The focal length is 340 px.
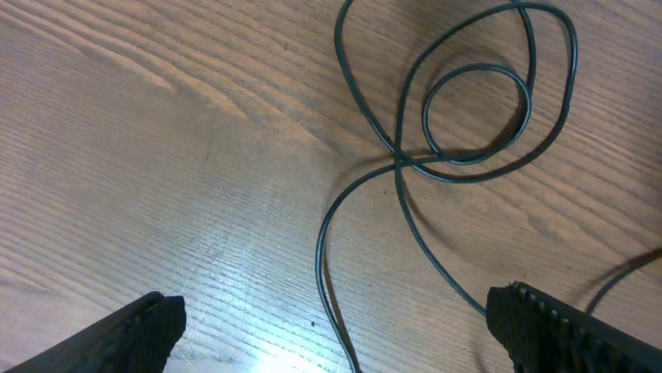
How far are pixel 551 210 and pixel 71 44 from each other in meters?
0.405

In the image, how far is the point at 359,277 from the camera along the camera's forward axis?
0.268m

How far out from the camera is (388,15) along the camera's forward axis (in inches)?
10.51

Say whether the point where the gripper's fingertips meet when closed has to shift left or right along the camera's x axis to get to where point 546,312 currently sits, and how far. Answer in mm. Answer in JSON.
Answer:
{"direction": "right", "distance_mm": 49}

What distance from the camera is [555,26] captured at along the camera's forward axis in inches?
10.69

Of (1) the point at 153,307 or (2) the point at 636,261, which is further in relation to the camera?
(2) the point at 636,261

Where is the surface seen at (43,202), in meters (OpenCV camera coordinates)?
(-0.227, 0.012, 0.260)

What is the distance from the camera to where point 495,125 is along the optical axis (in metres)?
0.271

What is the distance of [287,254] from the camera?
266 millimetres

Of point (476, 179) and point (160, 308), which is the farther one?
point (476, 179)

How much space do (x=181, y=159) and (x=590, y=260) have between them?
1.120ft

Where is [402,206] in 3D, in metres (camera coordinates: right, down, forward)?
(0.055, 0.016, 0.269)

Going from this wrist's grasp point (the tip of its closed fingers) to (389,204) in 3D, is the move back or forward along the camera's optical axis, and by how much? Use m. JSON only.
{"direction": "forward", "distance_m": 0.173}

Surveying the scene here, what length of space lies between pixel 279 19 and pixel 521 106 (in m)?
0.207

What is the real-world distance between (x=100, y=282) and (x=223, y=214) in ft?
0.363

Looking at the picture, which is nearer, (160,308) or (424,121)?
(160,308)

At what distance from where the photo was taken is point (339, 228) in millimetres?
268

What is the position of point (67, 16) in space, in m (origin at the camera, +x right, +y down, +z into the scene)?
(-0.207, -0.133, 0.258)

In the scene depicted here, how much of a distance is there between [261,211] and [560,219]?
0.797ft

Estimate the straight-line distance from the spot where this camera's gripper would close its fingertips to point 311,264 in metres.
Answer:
0.175

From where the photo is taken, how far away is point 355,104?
26.7cm

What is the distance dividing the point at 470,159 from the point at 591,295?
153 millimetres

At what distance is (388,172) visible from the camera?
10.55 inches

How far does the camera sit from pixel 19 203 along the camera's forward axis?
0.851ft

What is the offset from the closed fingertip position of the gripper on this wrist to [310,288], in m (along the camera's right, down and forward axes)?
(-0.018, 0.047, 0.172)
